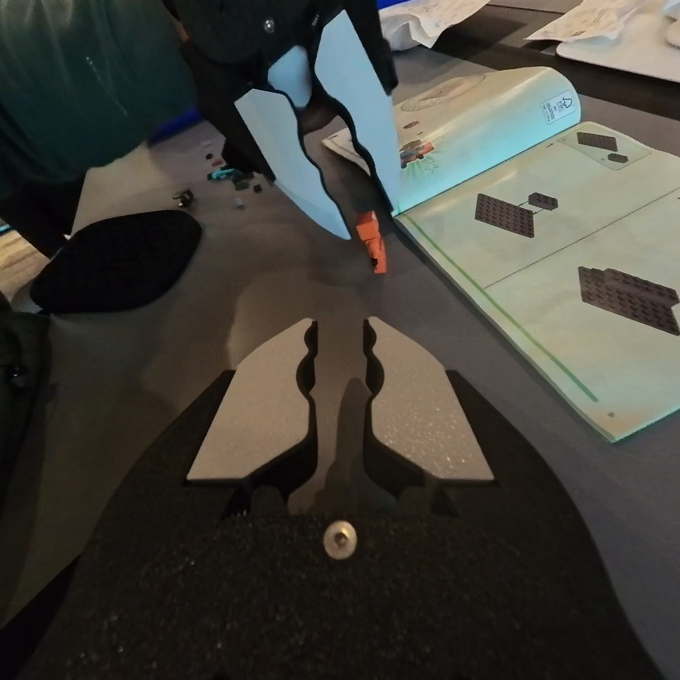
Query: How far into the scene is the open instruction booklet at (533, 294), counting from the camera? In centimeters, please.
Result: It's about 17.1 centimeters away.
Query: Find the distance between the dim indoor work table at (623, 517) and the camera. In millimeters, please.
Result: Its depth is about 115 millimeters.
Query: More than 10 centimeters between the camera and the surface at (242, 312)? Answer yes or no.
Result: Yes
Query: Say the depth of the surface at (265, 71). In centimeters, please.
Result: 15.2 centimeters, roughly.
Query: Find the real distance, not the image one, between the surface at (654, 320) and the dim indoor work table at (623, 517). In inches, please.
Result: 3.9 inches
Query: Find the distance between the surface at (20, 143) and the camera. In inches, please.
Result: Around 9.2 inches.
